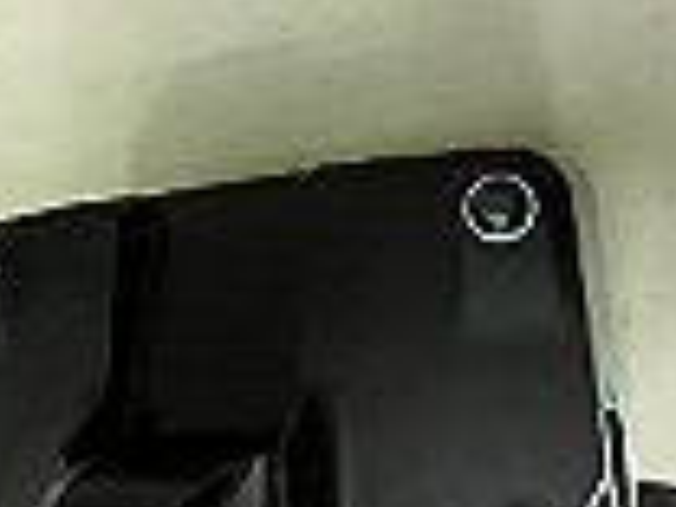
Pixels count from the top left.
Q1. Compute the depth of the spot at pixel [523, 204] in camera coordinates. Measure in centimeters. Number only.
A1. 43

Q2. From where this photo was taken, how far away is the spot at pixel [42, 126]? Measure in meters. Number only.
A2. 0.99

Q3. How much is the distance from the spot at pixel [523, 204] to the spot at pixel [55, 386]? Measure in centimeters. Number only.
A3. 46

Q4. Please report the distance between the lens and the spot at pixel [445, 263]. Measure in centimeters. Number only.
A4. 45

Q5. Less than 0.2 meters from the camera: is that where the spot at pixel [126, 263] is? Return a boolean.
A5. false

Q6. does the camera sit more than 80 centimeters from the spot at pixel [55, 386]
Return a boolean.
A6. false

